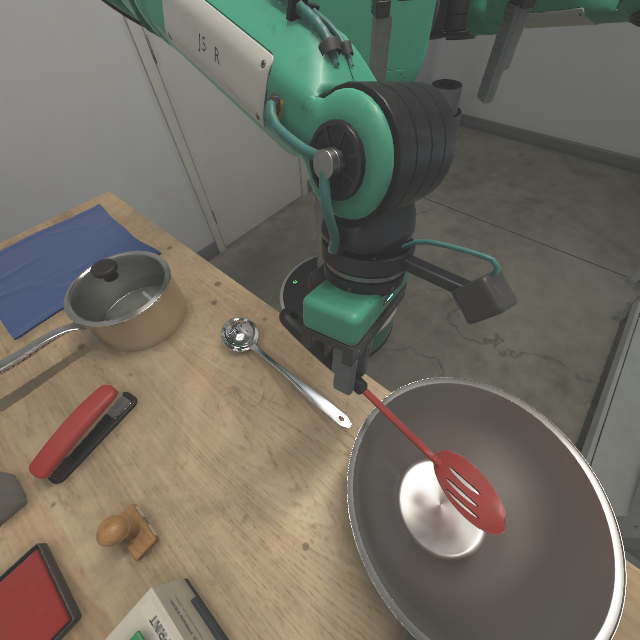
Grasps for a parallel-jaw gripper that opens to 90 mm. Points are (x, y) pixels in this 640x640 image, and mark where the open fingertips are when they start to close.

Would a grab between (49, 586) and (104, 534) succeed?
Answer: No

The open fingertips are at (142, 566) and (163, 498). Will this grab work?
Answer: No

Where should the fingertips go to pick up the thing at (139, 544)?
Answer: [[96, 556], [143, 506]]

